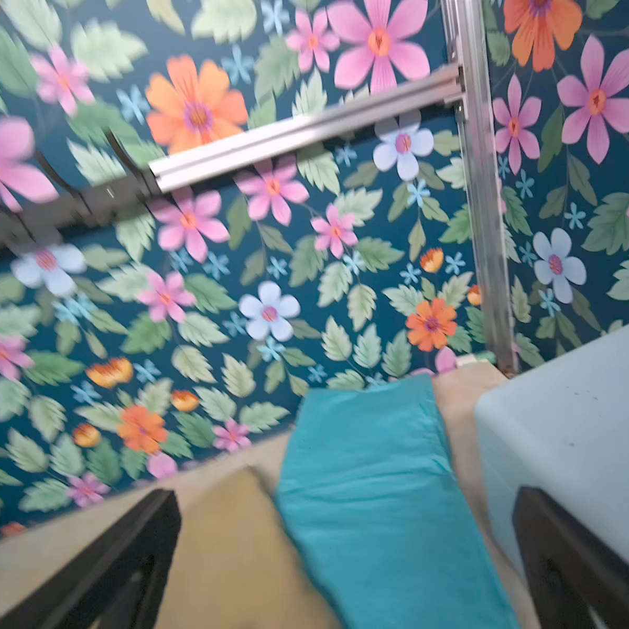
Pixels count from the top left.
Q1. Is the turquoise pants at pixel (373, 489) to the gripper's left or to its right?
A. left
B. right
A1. B

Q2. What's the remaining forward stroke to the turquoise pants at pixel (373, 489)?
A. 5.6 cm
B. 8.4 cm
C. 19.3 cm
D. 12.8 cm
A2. C

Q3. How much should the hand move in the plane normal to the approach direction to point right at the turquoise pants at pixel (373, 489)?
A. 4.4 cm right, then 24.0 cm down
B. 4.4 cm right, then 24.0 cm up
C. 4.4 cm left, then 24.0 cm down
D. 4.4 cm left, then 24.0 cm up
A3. A

